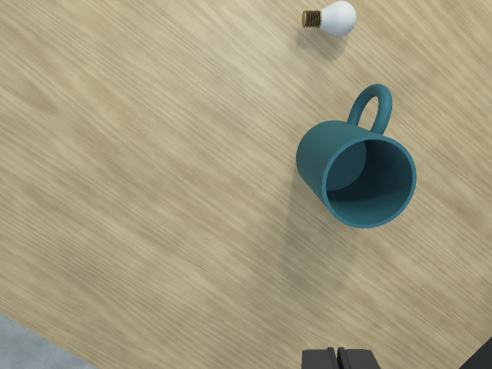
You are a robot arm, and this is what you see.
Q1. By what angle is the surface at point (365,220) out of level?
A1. around 90 degrees

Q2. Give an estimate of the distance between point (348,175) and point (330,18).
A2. around 0.145 m

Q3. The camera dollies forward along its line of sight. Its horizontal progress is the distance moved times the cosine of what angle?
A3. around 74 degrees

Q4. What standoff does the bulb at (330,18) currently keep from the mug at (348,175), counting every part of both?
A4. around 0.049 m

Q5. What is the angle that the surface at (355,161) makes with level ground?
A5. around 0 degrees

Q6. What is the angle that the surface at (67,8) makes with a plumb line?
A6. around 90 degrees

